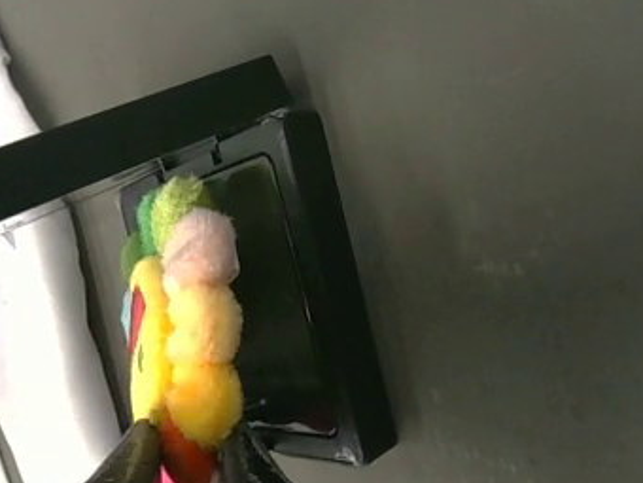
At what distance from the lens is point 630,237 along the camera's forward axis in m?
0.109

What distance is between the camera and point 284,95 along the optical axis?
0.143 meters

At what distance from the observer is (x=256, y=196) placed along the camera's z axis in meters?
0.147

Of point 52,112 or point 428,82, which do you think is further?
point 52,112

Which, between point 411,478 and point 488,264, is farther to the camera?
point 411,478

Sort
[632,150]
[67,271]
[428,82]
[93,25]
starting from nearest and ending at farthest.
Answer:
[632,150] < [428,82] < [93,25] < [67,271]

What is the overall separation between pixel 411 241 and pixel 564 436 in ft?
0.135

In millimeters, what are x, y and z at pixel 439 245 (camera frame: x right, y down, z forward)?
(20, 1, 132)

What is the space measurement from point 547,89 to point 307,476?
0.102 meters

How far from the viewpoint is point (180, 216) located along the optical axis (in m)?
0.136

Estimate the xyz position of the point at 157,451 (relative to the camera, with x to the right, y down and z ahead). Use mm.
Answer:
(-28, 37, 124)

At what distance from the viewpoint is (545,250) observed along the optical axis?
4.65 inches

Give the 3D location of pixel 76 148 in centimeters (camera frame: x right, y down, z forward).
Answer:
(-3.9, -1.5, 11.5)

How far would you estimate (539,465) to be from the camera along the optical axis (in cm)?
12.6

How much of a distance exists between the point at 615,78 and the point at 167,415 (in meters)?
0.086

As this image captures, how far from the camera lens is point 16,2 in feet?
0.761

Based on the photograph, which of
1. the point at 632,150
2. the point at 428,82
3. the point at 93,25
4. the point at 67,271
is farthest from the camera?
the point at 67,271

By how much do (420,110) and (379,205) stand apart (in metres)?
0.019

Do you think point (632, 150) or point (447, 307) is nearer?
point (632, 150)

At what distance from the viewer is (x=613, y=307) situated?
0.367 ft

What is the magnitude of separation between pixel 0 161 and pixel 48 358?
0.150 metres

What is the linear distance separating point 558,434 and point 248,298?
0.066 meters

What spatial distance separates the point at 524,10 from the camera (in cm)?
11.4
